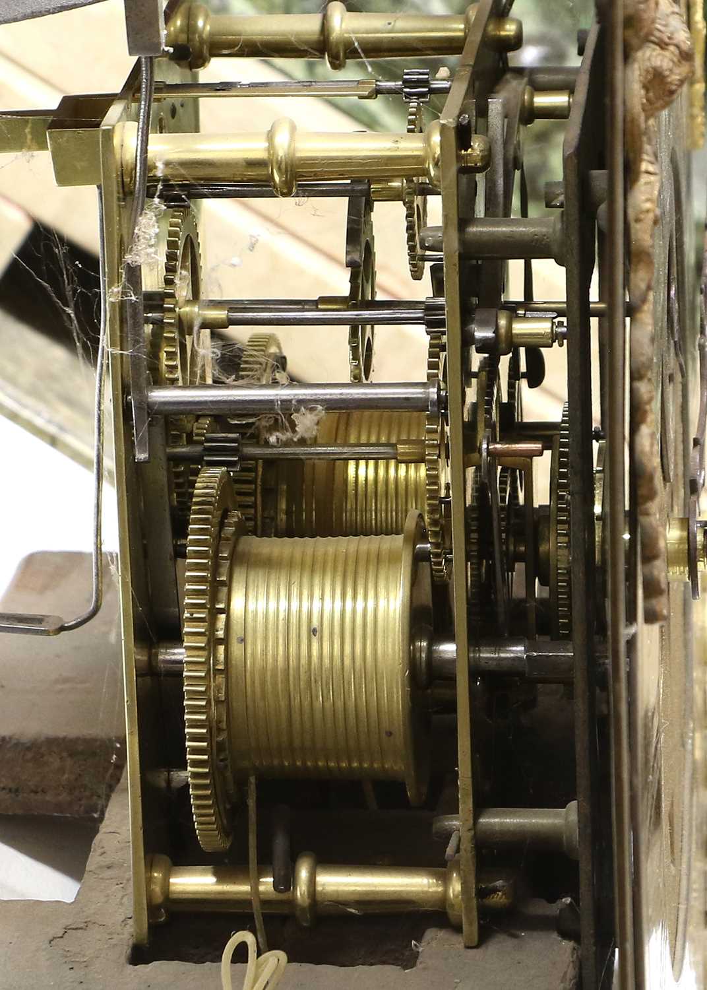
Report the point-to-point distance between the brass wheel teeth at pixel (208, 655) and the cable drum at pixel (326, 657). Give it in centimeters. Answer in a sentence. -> In the real scene, the brass wheel teeth at pixel (208, 655) and the cable drum at pixel (326, 657) are separated by 2.3 centimetres, point to point.
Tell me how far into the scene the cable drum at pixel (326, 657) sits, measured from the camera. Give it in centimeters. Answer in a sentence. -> The cable drum at pixel (326, 657) is at a depth of 43.2 centimetres.
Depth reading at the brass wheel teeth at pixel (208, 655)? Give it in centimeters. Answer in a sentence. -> Along the camera's viewing axis, the brass wheel teeth at pixel (208, 655) is 42.6 centimetres out.
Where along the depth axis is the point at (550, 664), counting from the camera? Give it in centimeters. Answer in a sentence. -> Looking through the camera, the point at (550, 664) is about 43.6 centimetres away.
